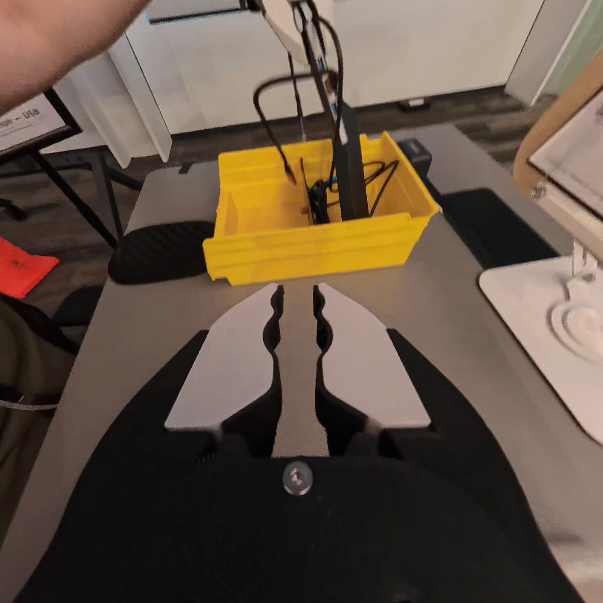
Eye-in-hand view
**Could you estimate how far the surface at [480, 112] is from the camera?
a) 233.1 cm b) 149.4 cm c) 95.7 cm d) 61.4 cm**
a

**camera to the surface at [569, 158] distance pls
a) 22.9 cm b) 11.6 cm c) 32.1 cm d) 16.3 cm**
a

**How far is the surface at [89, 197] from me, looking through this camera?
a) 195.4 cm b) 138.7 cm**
a

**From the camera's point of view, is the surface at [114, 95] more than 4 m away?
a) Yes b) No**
b

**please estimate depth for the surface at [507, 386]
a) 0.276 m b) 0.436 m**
a

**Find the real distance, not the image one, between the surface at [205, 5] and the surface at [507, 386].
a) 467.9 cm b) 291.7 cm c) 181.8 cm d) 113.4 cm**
b

